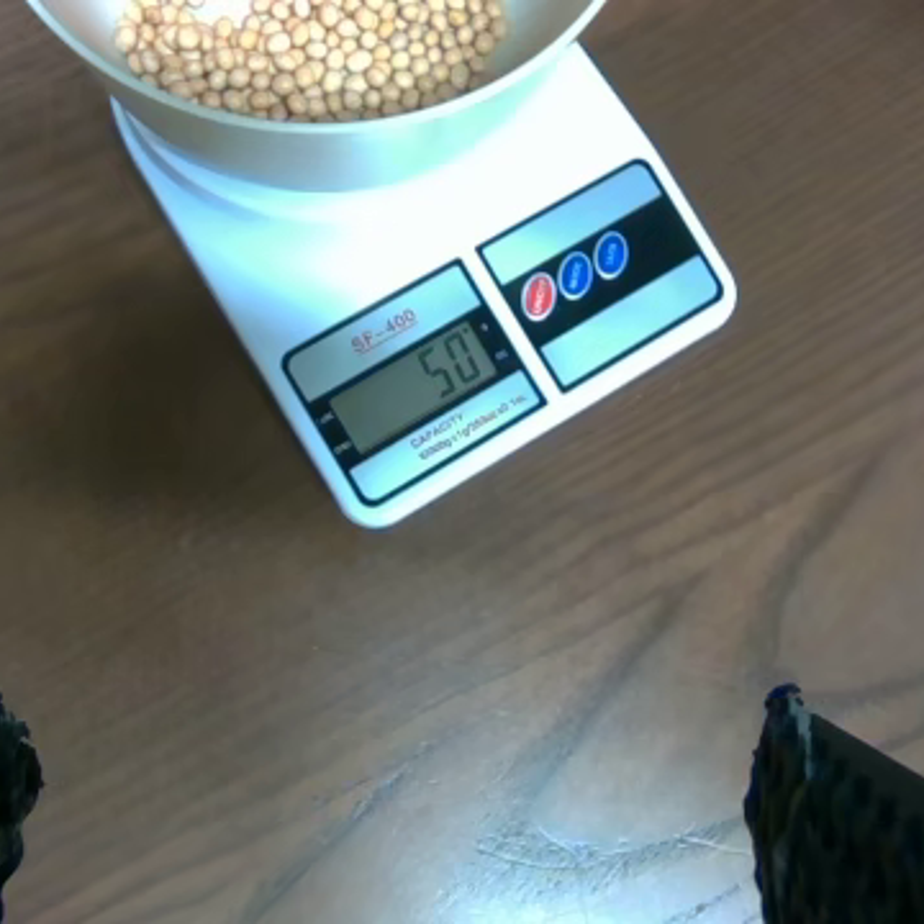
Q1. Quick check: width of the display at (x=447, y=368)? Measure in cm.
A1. 2.1 cm

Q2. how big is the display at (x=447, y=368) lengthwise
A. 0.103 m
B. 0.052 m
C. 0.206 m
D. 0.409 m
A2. B.

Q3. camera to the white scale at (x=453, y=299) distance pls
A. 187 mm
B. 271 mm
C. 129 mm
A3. B.

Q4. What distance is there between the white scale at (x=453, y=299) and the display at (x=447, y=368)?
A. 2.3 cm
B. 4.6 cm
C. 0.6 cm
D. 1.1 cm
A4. A.

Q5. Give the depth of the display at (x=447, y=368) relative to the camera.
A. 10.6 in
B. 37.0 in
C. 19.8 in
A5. A.

